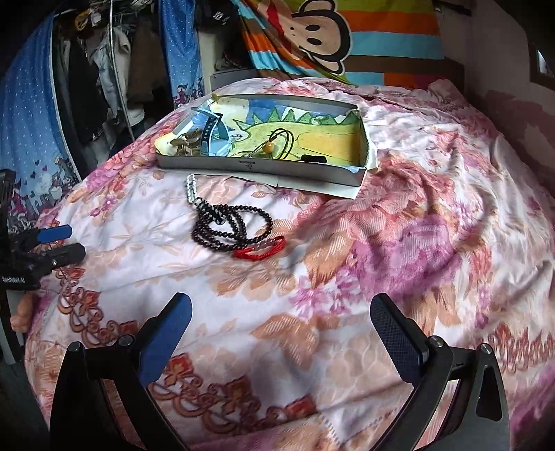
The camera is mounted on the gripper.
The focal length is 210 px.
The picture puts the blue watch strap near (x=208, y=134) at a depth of 29.1 cm.
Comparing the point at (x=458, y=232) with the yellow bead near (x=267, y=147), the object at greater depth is the yellow bead near (x=267, y=147).
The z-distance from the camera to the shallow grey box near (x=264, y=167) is 28.9 cm.
